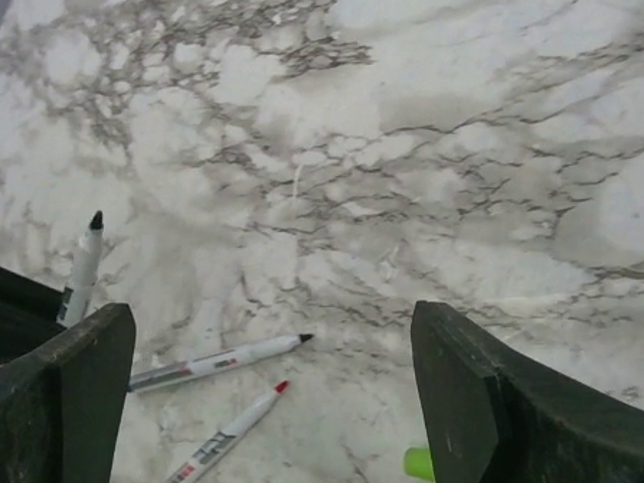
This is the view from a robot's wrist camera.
Question: How far back from the lens is the surface at <473, 108>, in cm? Answer in JSON.
Answer: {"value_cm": 28}

Question: How far back from the lens is the surface at <470, 351>, in cm? Answer in JSON.
Answer: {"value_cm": 11}

Question: How far back from the lens is the surface at <49, 361>, in cm? Answer in JSON.
Answer: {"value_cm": 10}

Question: How far back from the lens is the surface at <419, 326>, in cm? Answer in JSON.
Answer: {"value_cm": 15}

